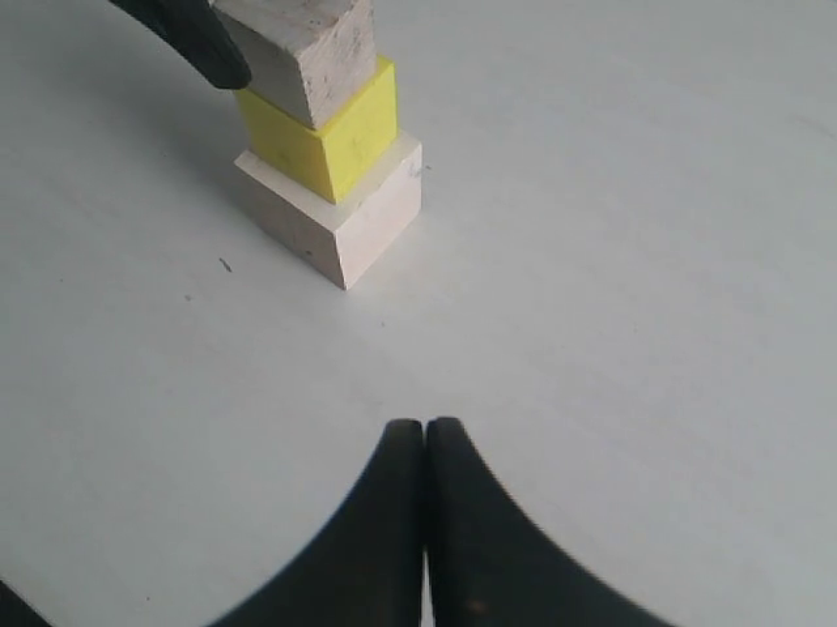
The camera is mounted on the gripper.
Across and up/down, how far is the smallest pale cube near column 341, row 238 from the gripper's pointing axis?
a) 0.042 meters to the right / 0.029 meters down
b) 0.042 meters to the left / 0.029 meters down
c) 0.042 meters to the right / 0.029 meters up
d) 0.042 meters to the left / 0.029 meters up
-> b
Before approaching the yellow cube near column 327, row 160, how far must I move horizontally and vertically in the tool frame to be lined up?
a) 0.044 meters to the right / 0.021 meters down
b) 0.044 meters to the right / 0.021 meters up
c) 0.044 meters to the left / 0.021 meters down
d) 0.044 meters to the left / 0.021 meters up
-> d
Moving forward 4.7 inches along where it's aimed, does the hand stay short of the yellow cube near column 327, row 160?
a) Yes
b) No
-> a
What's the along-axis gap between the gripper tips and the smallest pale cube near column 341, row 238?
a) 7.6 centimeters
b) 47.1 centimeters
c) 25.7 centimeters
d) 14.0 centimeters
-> c
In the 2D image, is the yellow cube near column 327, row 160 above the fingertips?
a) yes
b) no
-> a
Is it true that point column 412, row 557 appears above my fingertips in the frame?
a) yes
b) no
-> b
